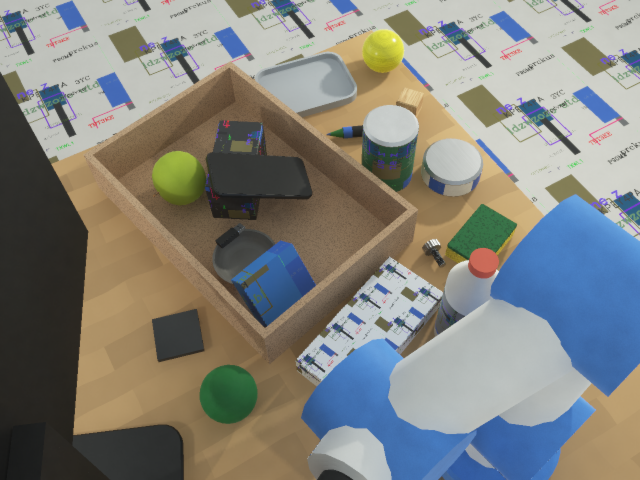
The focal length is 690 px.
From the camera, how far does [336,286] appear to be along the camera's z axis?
848mm

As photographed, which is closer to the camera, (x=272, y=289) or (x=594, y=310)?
(x=594, y=310)

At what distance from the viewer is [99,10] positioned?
2.16 metres

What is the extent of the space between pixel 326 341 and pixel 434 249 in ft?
0.66

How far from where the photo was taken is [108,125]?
190.0 cm

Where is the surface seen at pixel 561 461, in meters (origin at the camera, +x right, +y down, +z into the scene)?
(0.273, 0.251, 0.782)

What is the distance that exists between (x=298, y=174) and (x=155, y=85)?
1.18 metres

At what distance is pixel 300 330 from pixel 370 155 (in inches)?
10.09

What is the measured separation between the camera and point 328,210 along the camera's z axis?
0.97m

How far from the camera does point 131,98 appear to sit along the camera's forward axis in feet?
6.41

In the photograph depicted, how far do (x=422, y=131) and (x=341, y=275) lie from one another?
0.33 metres

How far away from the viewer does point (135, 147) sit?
99.5 cm

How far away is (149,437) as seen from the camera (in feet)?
2.62

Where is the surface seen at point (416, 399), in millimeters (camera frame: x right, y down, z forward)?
(81, 134, 583)

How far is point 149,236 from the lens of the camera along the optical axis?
94.0 centimetres

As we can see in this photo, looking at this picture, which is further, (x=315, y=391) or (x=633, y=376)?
(x=633, y=376)

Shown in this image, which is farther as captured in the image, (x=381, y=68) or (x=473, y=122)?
(x=473, y=122)
